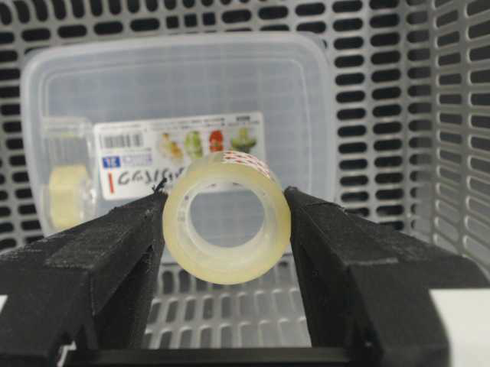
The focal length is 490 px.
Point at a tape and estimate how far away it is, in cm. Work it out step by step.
Pixel: (69, 180)
Edge pixels: (49, 197), (83, 197)
Size in the image = 83 - 49 = 34 px
Physical size ≈ 2.1 cm
Distance = focal length * physical size / size in the image = 490 * 2.1 / 34 = 30.3 cm
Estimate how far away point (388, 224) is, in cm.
42.1
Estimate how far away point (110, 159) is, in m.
0.330
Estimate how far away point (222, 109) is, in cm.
32.4
